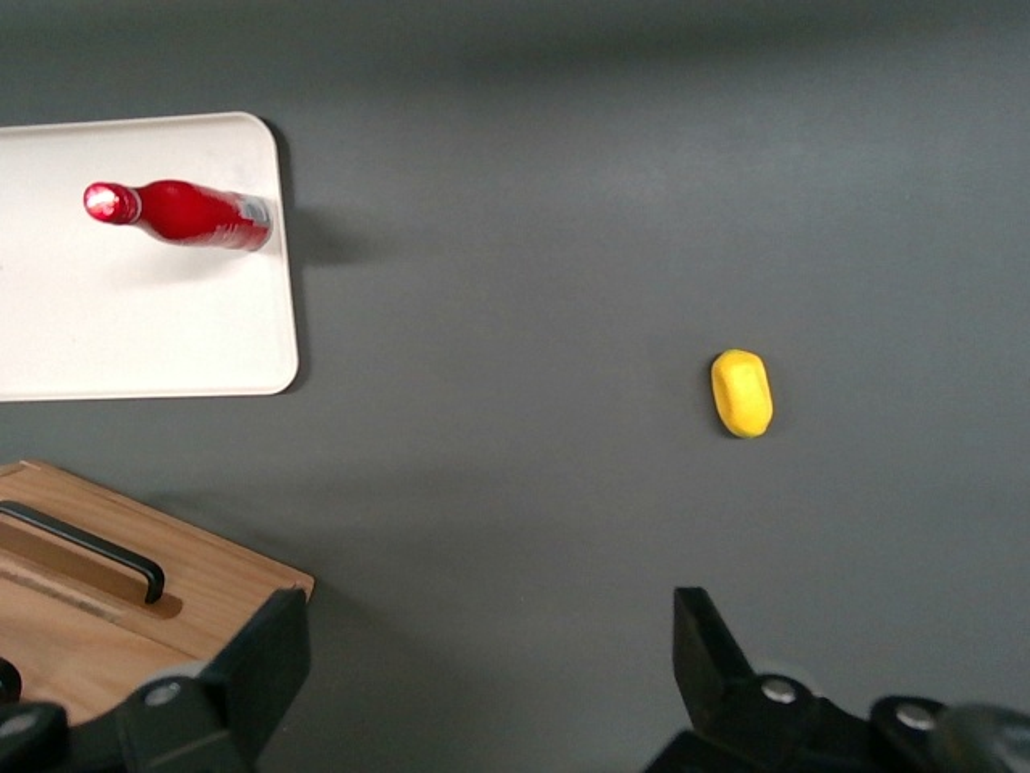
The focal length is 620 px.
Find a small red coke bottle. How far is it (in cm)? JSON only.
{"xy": [181, 213], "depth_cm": 47.0}
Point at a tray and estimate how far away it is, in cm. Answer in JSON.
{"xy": [116, 313], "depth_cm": 62.2}
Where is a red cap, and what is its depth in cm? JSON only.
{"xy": [113, 202], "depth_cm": 41.8}
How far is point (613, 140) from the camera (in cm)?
55.7
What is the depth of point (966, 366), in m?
0.57
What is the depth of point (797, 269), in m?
0.56
